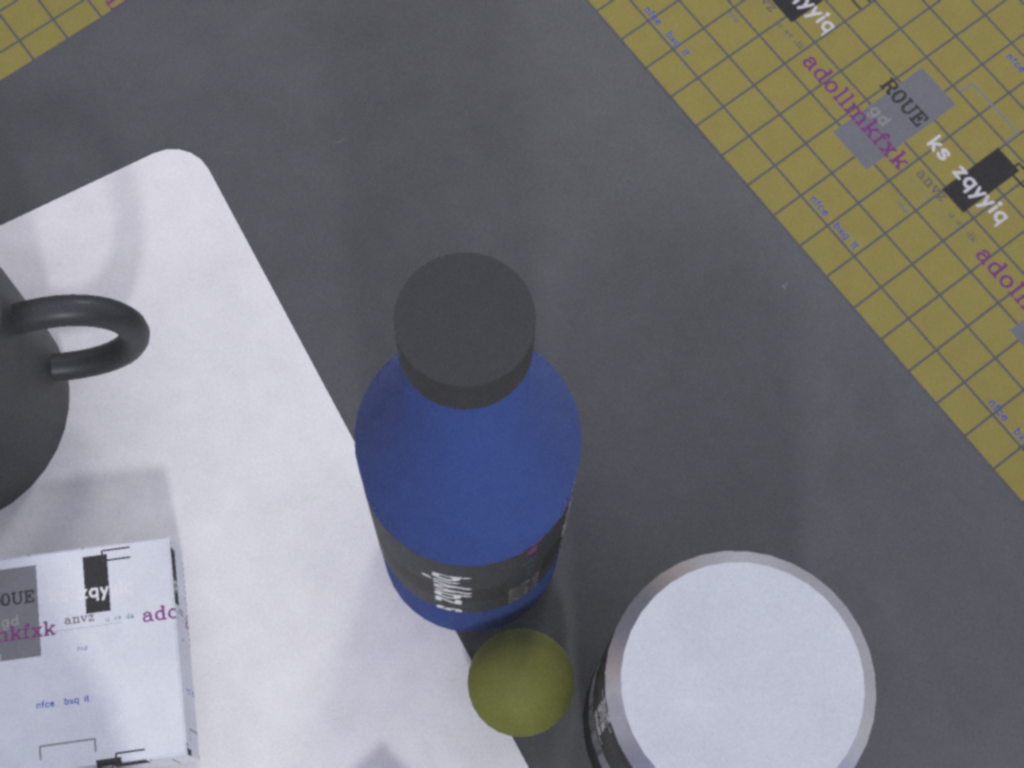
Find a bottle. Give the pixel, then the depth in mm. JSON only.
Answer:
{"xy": [468, 447], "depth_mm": 391}

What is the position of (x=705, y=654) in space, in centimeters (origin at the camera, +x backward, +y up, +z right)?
(-45.3, -7.3, 5.2)

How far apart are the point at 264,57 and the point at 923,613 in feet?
1.027

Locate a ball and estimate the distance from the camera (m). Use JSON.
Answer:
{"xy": [520, 682], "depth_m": 0.524}

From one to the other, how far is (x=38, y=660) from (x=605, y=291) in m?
0.231

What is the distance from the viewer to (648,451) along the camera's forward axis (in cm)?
58.3

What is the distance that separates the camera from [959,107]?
1.623 meters

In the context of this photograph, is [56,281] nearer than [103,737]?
No

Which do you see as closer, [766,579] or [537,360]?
[537,360]

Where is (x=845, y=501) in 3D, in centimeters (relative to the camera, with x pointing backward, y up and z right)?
(-57.9, -4.1, 11.6)

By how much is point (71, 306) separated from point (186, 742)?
0.464 feet

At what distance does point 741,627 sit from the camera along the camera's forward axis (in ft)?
1.493

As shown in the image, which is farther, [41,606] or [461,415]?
[41,606]

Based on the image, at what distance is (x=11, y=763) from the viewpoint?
1.714ft

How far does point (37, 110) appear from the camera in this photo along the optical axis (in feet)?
2.028

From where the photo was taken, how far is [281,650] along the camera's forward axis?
560 mm

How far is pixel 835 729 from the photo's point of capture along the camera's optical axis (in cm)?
44.7

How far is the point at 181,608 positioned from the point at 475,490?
18.0 centimetres

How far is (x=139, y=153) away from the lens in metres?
0.614
